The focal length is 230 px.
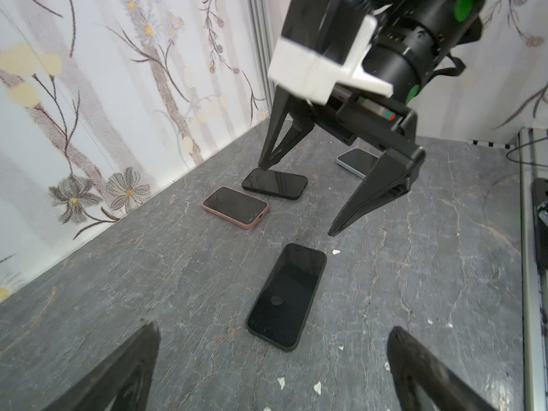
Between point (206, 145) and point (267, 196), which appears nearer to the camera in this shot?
point (267, 196)

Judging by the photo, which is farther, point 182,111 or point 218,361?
point 182,111

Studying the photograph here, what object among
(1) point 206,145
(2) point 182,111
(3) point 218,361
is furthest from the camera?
(1) point 206,145

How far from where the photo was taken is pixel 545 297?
28.4 cm

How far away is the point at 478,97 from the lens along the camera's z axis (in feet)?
1.848

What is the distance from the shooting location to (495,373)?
9.52 inches

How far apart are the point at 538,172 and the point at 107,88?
0.896m

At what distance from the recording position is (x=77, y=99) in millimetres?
474

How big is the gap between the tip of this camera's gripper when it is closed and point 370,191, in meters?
0.120

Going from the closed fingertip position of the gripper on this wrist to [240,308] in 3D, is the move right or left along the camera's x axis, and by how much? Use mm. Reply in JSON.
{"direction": "left", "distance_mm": 48}

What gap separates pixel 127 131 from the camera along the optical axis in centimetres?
56.1

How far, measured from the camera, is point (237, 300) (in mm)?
350

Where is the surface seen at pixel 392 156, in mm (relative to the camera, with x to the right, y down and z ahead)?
(81, -31, 157)

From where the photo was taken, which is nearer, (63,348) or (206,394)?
(206,394)

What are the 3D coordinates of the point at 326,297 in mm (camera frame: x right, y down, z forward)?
(76, 123, 333)

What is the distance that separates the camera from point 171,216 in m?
0.524

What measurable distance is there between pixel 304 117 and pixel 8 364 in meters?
0.526

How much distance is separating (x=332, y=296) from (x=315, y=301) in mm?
26

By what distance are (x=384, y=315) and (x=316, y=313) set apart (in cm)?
8.6

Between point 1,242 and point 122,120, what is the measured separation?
32.2 cm

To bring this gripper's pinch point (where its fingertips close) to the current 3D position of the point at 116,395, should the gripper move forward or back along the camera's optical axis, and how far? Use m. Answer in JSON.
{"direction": "back", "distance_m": 0.021}

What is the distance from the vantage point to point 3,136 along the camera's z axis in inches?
16.06

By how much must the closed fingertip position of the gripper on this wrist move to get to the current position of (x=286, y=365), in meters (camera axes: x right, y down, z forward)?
(0.016, 0.130, 0.184)

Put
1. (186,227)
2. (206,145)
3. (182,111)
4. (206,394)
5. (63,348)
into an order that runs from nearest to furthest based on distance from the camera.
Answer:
(206,394)
(63,348)
(186,227)
(182,111)
(206,145)

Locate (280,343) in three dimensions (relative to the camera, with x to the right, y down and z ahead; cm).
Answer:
(0.9, 16.1, 28.9)

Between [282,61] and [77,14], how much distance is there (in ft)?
1.874

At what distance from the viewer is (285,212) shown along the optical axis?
0.473 m
